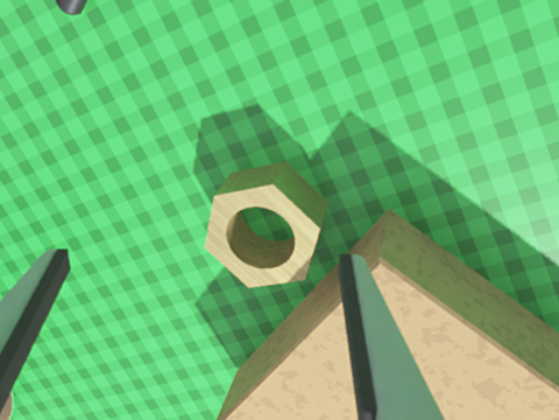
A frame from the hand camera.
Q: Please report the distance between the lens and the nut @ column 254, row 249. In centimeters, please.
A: 16.8 cm
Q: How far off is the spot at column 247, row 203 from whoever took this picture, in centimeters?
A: 15.4 cm
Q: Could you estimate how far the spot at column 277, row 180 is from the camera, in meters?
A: 0.153 m
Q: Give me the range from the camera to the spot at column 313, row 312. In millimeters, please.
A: 161 mm
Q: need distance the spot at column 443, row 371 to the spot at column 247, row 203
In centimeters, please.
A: 5.8 cm
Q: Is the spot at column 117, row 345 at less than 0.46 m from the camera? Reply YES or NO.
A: YES
